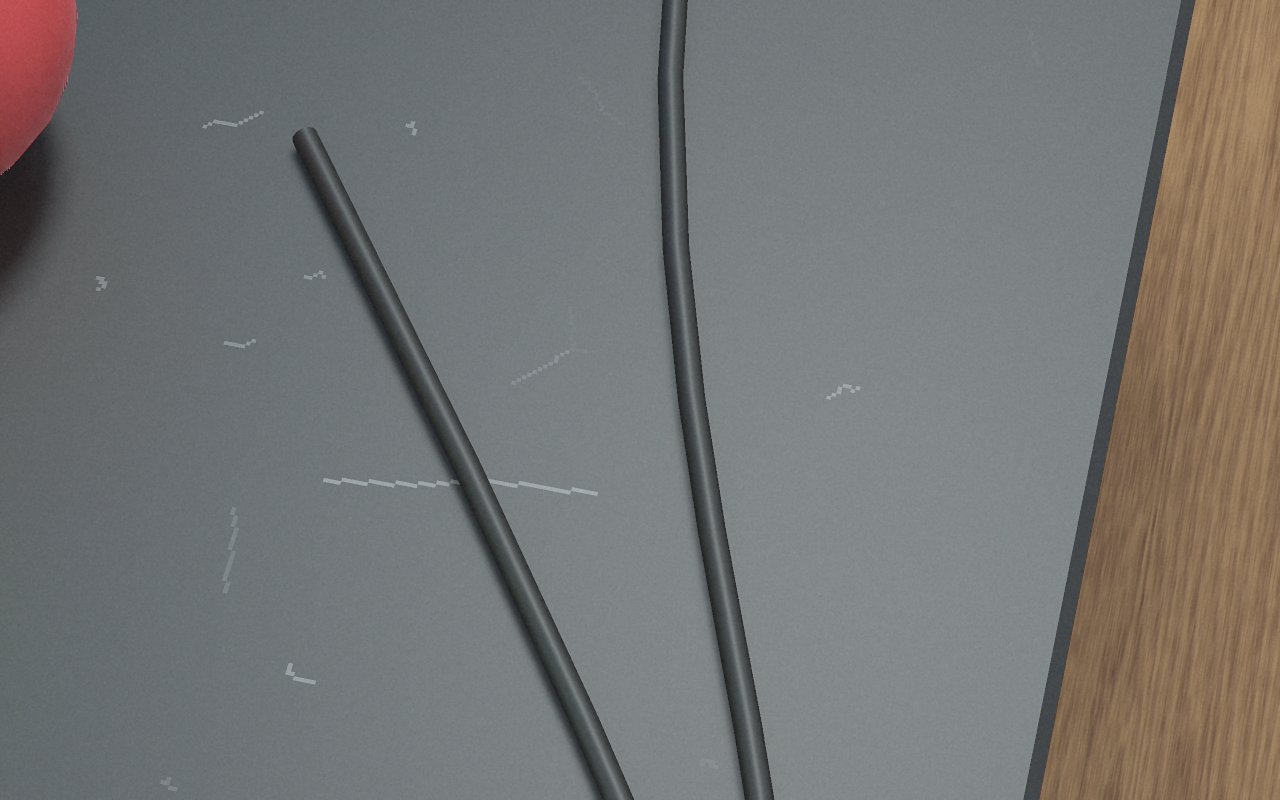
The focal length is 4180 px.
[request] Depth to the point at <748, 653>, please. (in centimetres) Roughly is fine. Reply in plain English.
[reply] From the viewpoint of this photo, the point at <748, 653> is 60 centimeters away.
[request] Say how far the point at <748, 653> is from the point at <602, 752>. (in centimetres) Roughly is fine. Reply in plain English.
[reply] In the real scene, the point at <748, 653> and the point at <602, 752> are separated by 3 centimeters, point to point.
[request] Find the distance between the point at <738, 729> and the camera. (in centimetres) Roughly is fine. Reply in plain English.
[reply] Relative to the camera, the point at <738, 729> sits at a depth of 59 centimeters.
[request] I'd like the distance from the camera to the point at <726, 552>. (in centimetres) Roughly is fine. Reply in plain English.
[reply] The point at <726, 552> lies at roughly 61 centimeters from the camera.
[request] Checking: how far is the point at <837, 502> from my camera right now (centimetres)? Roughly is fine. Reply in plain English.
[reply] The distance from the camera to the point at <837, 502> is 62 centimeters.
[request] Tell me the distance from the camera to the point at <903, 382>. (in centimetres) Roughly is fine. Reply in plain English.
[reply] Relative to the camera, the point at <903, 382> sits at a depth of 63 centimeters.
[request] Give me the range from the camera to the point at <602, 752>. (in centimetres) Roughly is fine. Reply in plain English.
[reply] The camera is separated from the point at <602, 752> by 59 centimeters.
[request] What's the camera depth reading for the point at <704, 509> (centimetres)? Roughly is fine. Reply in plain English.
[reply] In camera coordinates, the point at <704, 509> has a depth of 61 centimeters.
